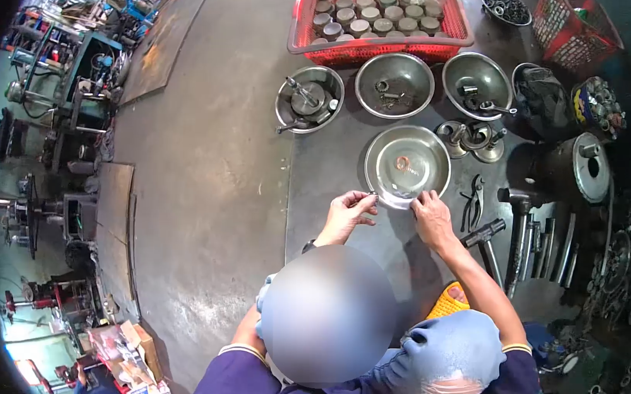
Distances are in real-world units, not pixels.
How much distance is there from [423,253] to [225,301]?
66.6 cm

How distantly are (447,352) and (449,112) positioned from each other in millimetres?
580

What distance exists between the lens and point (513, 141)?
457mm

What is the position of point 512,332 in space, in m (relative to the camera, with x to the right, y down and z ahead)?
(0.310, 0.226, 0.236)

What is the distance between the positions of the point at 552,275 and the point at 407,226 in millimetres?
493

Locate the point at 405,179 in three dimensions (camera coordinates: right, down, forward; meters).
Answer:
(0.220, -0.042, 0.550)

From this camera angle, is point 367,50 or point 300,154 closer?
point 367,50

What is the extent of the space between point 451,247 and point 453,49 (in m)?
0.500

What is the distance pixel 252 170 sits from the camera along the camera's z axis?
717 mm

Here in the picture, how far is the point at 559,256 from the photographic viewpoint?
1.254 feet

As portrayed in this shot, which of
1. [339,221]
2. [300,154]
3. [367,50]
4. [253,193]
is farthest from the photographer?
[253,193]

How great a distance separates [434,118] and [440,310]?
48.5 cm

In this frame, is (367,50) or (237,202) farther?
(237,202)

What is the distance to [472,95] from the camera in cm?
48.2

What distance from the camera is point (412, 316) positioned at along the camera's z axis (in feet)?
1.740

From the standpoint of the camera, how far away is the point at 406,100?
21.58 inches

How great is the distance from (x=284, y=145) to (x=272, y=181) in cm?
11.2

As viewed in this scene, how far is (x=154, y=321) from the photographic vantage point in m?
0.904

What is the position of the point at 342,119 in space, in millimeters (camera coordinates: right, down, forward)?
(69, -207, 610)

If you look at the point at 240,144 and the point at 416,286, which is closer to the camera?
the point at 416,286

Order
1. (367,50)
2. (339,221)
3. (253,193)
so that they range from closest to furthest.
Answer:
1. (339,221)
2. (367,50)
3. (253,193)

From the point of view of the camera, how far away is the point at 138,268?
0.929m

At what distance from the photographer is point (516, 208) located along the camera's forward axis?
1.439ft
